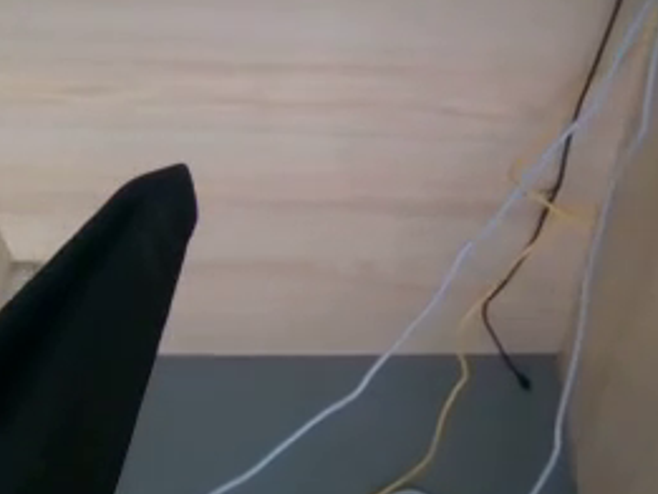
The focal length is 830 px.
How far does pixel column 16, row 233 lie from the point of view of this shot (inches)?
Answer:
The range from the camera to pixel column 16, row 233 is 42.2 inches.
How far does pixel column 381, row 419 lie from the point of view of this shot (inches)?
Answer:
The range from the camera to pixel column 381, row 419 is 45.7 inches.
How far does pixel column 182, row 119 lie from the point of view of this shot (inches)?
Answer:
The range from the camera to pixel column 182, row 119 is 36.4 inches.
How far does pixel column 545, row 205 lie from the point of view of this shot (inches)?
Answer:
The range from the camera to pixel column 545, row 205 is 38.5 inches.
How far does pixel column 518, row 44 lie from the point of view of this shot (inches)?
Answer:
The range from the camera to pixel column 518, row 44 is 32.3 inches.
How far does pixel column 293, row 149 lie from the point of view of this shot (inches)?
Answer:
The range from the camera to pixel column 293, row 149 is 37.3 inches.
